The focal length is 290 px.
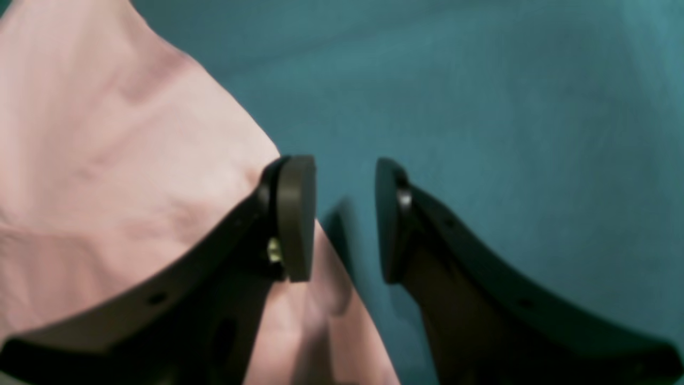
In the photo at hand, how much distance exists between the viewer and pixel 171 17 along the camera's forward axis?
0.161 meters

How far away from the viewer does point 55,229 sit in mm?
165

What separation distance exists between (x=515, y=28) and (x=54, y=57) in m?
0.258

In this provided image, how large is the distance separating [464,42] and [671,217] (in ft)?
0.390

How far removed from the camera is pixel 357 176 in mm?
143

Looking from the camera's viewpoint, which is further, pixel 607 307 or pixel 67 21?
pixel 67 21

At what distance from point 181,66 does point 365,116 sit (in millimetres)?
106

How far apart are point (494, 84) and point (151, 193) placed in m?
0.182

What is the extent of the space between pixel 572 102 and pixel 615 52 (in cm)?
3.0

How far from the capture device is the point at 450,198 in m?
0.137

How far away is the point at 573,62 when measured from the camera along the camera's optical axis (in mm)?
133

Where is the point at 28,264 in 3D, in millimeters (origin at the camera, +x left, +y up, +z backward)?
(183, -42, -168)

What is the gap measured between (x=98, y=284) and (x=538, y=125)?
239 mm

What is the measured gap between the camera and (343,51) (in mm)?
147

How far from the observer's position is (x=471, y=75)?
138 mm

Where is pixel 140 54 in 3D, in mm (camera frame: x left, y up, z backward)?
(115, 79, -165)

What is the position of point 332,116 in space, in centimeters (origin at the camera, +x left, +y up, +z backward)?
(0.5, 3.8, -14.6)

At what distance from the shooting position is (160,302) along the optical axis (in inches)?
2.12

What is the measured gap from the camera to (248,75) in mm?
153
